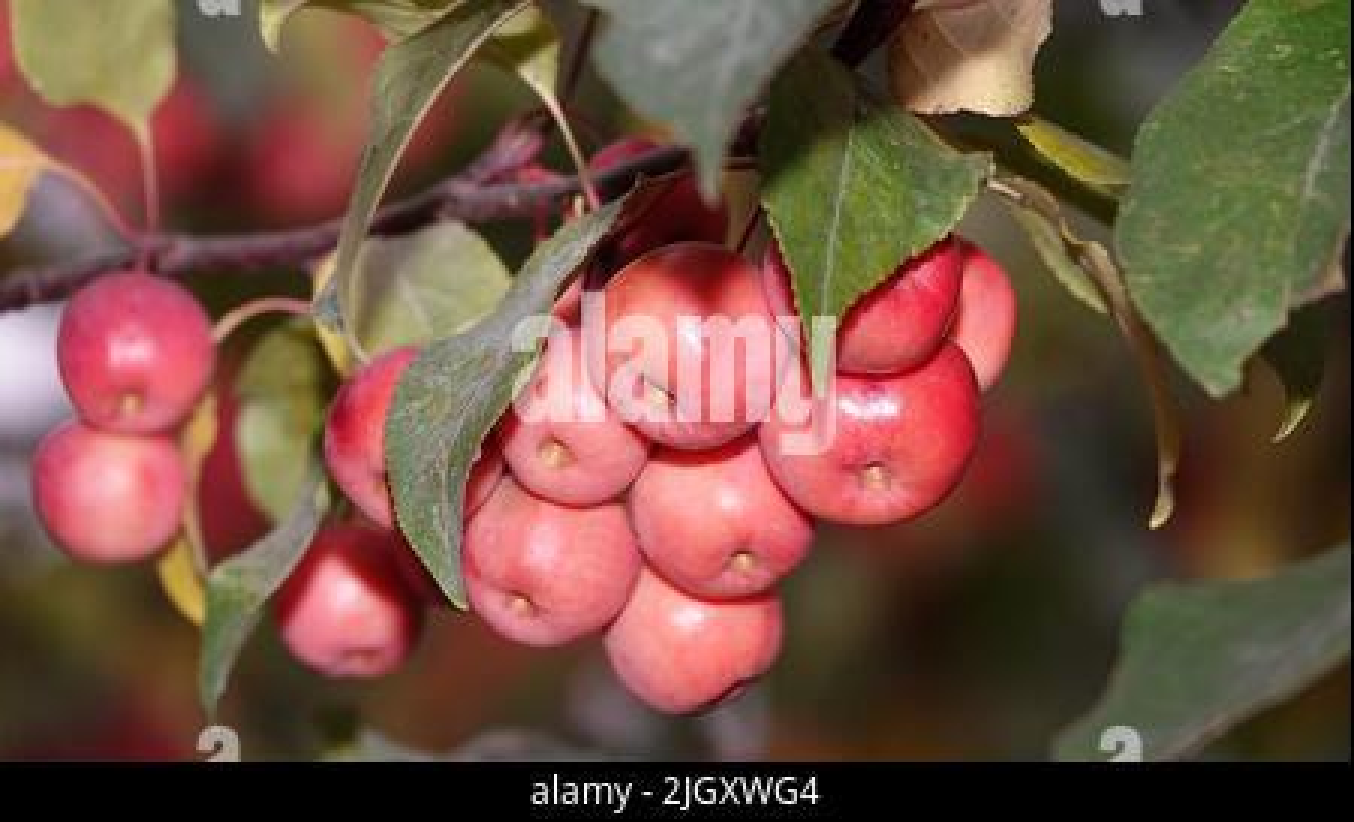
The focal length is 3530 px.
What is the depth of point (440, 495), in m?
0.47
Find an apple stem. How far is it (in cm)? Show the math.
Pixel: (257, 311)
Opposite edges: (212, 329), (305, 302)
Apparent span = sqrt((305 - 212)^2 + (329 - 302)^2) = 97 px
Physical span: about 1.7 cm
Distance from the camera = focal length * physical span / apparent span = 3530 * 1.7 / 97 = 61.9 cm
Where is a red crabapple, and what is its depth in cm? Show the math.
Pixel: (877, 441)
Opposite edges: (771, 474), (976, 411)
Apparent span = sqrt((976 - 771)^2 + (474 - 411)^2) = 214 px
Physical span: about 3.0 cm
Distance from the camera = focal length * physical span / apparent span = 3530 * 3.0 / 214 = 49.5 cm
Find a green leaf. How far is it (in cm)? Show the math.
Pixel: (476, 392)
Opposite edges: (401, 528), (642, 188)
Apparent span = sqrt((642 - 401)^2 + (528 - 188)^2) = 417 px
Physical span: about 5.6 cm
Distance from the camera = focal length * physical span / apparent span = 3530 * 5.6 / 417 = 47.4 cm
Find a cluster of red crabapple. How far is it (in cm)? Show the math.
Pixel: (576, 459)
Opposite edges: (43, 504), (973, 423)
Apparent span = sqrt((973 - 43)^2 + (504 - 423)^2) = 934 px
Physical span: about 13.4 cm
Distance from the camera = focal length * physical span / apparent span = 3530 * 13.4 / 934 = 50.6 cm
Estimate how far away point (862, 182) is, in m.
0.47
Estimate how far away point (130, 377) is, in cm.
57.8
